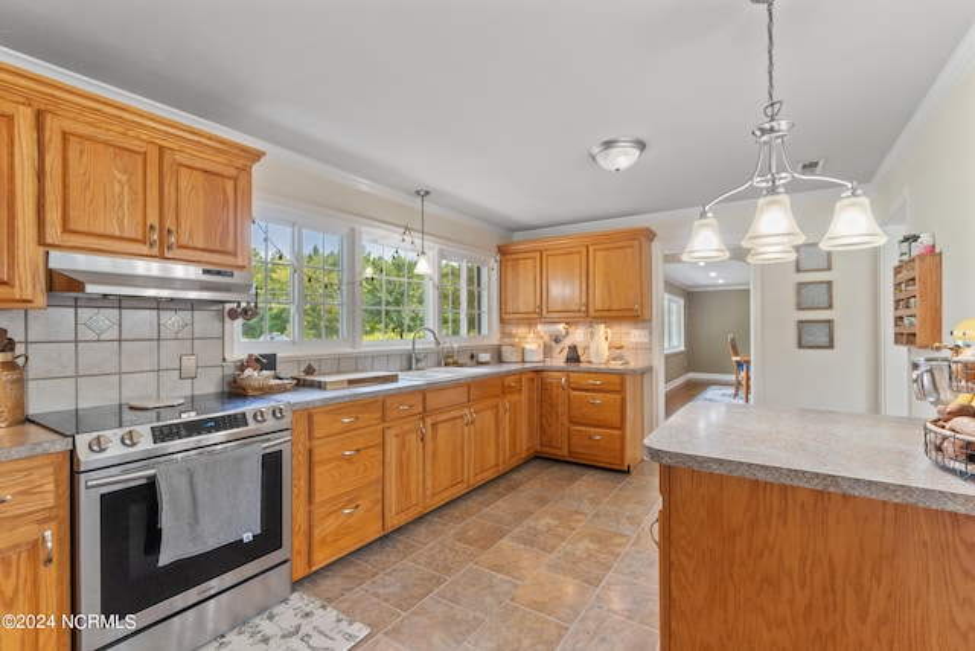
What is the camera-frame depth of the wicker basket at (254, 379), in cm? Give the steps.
Opposite edges: (235, 377), (273, 380)
Real size across the line of sight: about 20.9 cm
Apparent size = sqrt((273 - 235)^2 + (380 - 377)^2) = 38 px
Focal length: about 450 px
Depth = focal length * real size / apparent size = 450 * 20.9 / 38 = 247.5 cm
